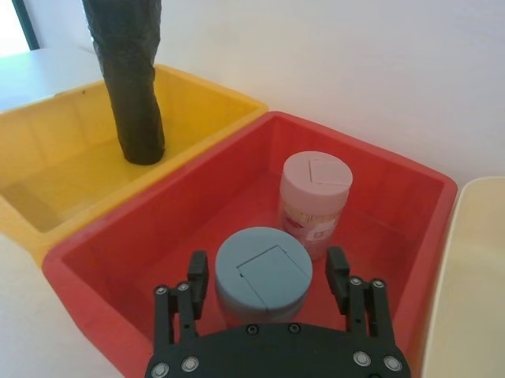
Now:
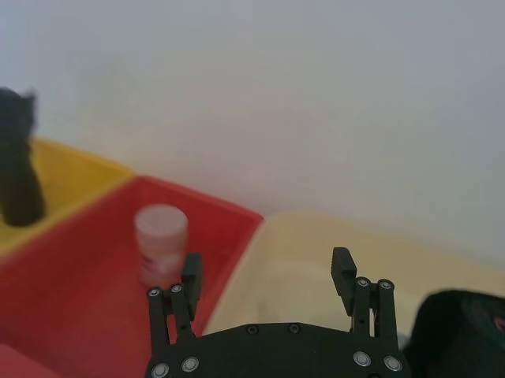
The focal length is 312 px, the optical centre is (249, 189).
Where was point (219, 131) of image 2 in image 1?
[415, 77]
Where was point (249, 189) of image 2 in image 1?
[446, 160]
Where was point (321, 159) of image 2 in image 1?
out of view
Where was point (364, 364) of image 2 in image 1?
on the gripper
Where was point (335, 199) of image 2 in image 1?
out of view
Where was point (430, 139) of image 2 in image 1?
out of view
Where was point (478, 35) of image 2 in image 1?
out of view
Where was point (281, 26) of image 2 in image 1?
out of view
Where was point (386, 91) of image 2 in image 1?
out of view
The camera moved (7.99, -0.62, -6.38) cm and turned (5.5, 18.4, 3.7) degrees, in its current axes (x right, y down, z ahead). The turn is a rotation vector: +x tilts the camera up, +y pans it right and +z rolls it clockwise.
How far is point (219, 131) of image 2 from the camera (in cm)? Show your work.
Match in image 1: (415, 77)
Lens distortion: small
Corrected for the turn = (415, 77) rotated by (-5.5, -18.4, -3.7) degrees = (294, 113)
Parallax in x = 294 − 219 = 75 px
Pixels from centre = 294 − 249 = 45 px
Depth = (focal length × move right − pixels from centre × move ahead) / parallax = (312 × 7.99 − 45 × (-6.38)) / 75 = (2492.88 − (-287.1)) / 75 = 2779.98 / 75 = 37.1 cm
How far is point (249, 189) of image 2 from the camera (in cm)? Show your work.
Match in image 1: (446, 160)
Lens distortion: small
Corrected for the turn = (446, 160) rotated by (-5.5, -18.4, -3.7) degrees = (324, 184)
Parallax in x = 324 − 249 = 75 px
Pixels from centre = 324 − 249 = 75 px
Depth = (focal length × move right − pixels from centre × move ahead) / parallax = (312 × 7.99 − 75 × (-6.38)) / 75 = (2492.88 − (-478.5)) / 75 = 2971.38 / 75 = 39.6 cm
